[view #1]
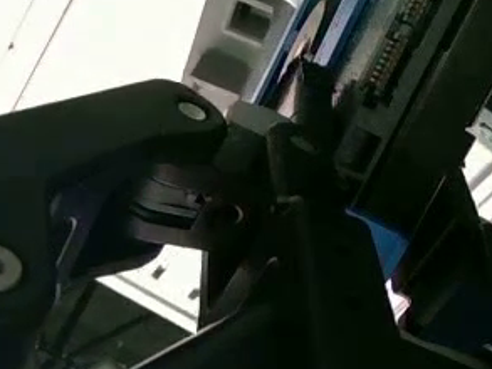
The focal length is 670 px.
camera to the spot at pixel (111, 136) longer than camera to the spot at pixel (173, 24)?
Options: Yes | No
No
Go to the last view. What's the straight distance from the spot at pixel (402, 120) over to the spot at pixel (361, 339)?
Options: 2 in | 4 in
2 in
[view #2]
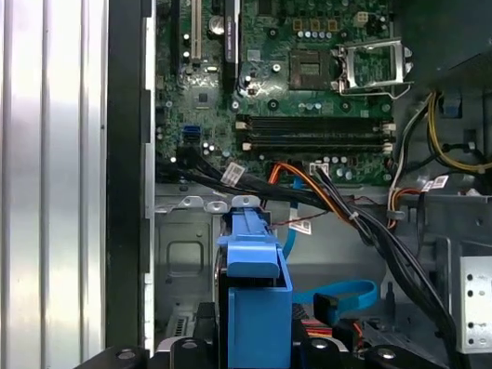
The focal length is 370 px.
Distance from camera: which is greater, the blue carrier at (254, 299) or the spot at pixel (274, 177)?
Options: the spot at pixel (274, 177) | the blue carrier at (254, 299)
the spot at pixel (274, 177)
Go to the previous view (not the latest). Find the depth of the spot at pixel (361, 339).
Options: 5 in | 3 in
3 in
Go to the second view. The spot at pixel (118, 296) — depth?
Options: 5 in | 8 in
8 in
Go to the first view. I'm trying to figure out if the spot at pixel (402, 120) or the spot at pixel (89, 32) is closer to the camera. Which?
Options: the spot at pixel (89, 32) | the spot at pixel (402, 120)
the spot at pixel (402, 120)
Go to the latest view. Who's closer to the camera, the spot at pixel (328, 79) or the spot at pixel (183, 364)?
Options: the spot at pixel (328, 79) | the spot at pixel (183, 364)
the spot at pixel (183, 364)
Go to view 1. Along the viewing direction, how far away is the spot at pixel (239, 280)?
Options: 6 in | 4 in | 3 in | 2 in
4 in
